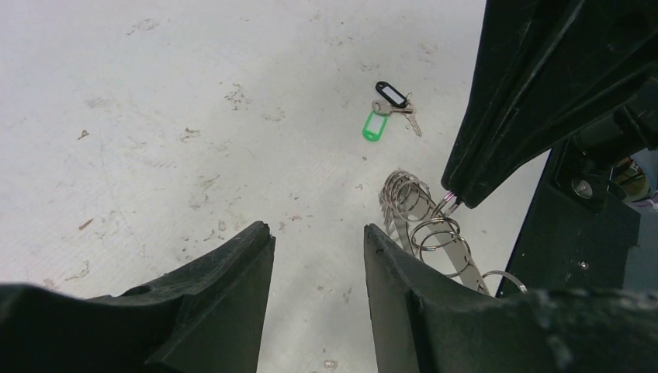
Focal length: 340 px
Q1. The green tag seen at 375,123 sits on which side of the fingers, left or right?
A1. From what I can see, right.

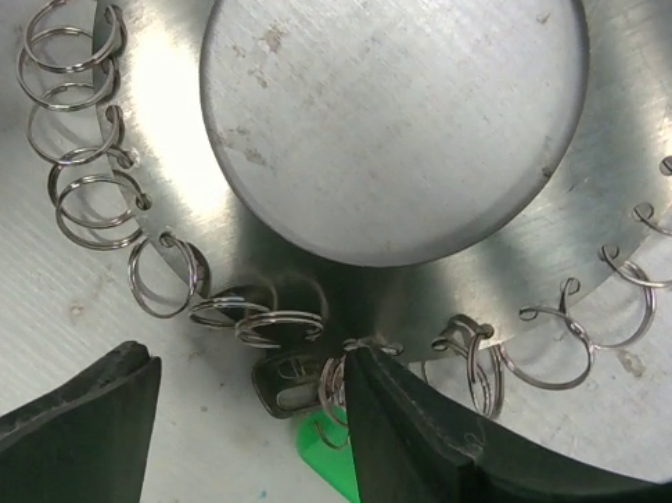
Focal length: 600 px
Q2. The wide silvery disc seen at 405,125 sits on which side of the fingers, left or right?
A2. From what I can see, right.

